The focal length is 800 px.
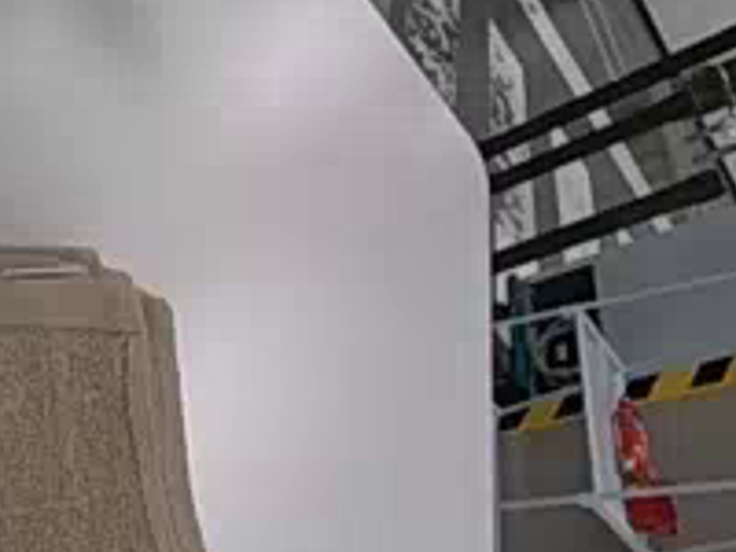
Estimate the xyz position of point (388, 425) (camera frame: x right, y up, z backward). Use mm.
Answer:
(10, -86, -473)

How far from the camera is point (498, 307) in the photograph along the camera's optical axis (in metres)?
2.804

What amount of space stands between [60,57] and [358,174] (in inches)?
9.99

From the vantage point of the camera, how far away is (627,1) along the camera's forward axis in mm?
5946

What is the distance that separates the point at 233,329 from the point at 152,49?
152 millimetres

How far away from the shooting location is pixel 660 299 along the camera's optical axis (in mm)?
2439

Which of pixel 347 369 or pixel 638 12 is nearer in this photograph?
pixel 347 369

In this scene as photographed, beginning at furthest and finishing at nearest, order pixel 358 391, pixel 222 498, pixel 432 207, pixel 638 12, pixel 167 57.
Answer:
pixel 638 12 → pixel 432 207 → pixel 358 391 → pixel 167 57 → pixel 222 498

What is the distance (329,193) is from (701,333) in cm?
206.1

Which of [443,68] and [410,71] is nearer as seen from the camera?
[410,71]

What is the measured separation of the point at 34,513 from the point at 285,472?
0.156 metres

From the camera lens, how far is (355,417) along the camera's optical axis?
446mm

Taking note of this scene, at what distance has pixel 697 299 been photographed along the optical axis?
93.76 inches

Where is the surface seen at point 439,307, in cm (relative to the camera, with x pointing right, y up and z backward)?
(4.9, -2.2, -59.0)

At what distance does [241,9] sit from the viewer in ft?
1.621

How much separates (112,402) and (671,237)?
254.0cm

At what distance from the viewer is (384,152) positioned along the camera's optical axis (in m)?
0.606

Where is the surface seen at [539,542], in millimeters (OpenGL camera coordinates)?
(433, -695, -2190)

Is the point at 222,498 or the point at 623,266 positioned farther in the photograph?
the point at 623,266

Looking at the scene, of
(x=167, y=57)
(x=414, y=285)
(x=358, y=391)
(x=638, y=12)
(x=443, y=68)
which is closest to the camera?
(x=167, y=57)

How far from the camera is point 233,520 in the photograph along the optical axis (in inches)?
13.29

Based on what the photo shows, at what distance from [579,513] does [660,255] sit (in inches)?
33.56

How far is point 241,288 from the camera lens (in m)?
0.398
